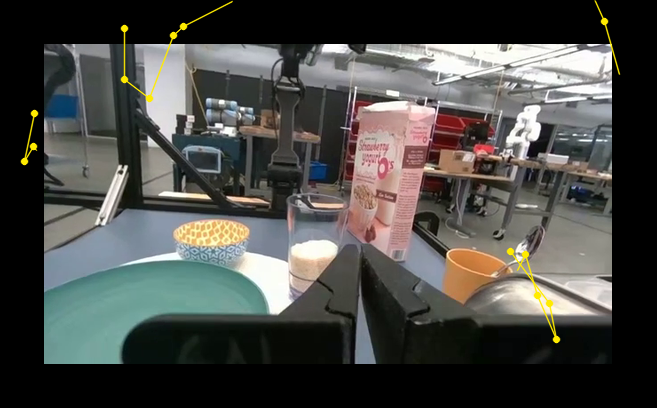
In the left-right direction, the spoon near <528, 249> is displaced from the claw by 23.3 centimetres to the right.
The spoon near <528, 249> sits 35.1 centimetres from the camera.
